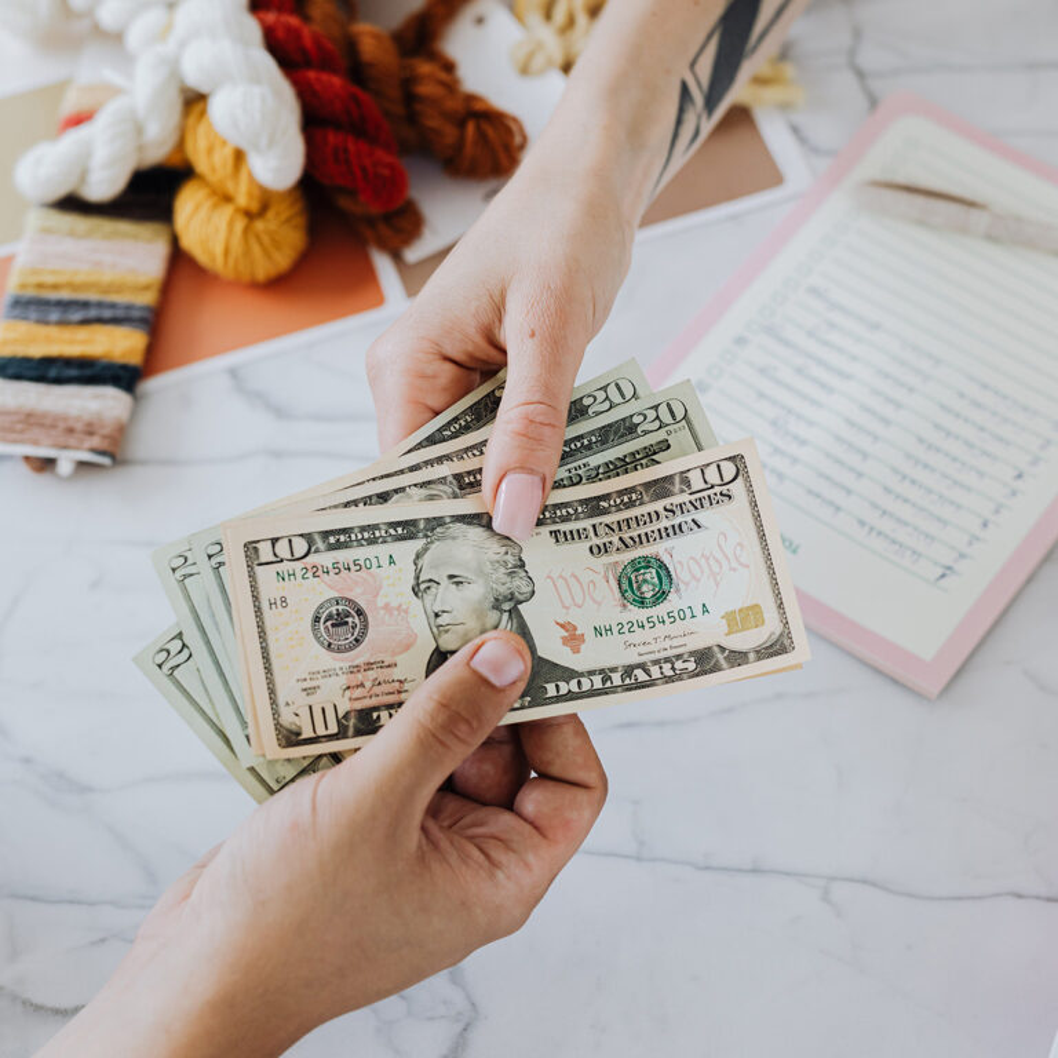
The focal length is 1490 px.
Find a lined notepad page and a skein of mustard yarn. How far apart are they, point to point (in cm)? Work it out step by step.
Lined notepad page: at (898, 389), depth ≈ 52.9 cm
Skein of mustard yarn: at (234, 211), depth ≈ 52.5 cm
Difference in the image plane ≈ 24.3 cm
Depth difference = 52.9 − 52.5 = 0.4 cm
Total distance = √(difference in the image plane² + depth difference²) = √(24.3² + 0.4²) = 24.3 cm
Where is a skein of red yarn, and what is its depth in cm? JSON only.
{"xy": [336, 116], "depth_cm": 52.3}
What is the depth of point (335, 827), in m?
0.399
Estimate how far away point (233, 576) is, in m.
0.444
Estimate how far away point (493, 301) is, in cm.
46.7
